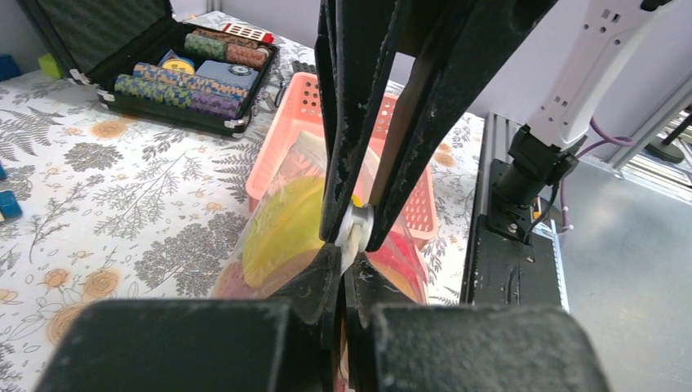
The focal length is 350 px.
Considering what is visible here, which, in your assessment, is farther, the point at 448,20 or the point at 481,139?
the point at 481,139

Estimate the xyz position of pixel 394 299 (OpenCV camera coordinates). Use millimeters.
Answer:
(11, 23, 82)

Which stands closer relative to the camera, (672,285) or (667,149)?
(672,285)

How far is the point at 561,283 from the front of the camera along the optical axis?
1.581ft

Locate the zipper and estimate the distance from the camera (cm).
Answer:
(354, 232), 10.8 cm

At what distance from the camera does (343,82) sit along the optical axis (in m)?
0.086

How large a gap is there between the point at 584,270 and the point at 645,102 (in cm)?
44.6

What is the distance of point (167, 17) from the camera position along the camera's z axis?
0.670 meters

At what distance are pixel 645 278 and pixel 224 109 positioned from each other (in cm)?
69.1

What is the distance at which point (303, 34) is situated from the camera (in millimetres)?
857

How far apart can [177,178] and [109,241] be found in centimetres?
11.4

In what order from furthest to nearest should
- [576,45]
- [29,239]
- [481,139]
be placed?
1. [481,139]
2. [576,45]
3. [29,239]

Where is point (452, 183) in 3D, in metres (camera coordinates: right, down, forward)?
(0.177, -0.027, 0.592)

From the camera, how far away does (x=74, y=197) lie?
0.394 m

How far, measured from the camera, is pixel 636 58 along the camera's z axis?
0.671 metres

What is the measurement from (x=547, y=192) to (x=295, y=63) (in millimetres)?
533

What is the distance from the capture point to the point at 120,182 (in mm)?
424

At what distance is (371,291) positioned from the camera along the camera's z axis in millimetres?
87
